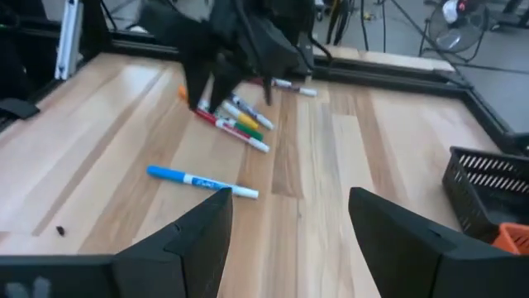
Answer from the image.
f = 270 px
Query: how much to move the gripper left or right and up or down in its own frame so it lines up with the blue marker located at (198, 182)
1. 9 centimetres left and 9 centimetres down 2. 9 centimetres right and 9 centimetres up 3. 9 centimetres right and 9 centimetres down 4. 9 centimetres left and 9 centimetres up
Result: 1. 9 centimetres left and 9 centimetres down
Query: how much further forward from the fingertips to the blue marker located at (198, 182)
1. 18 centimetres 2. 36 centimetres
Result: 1. 18 centimetres
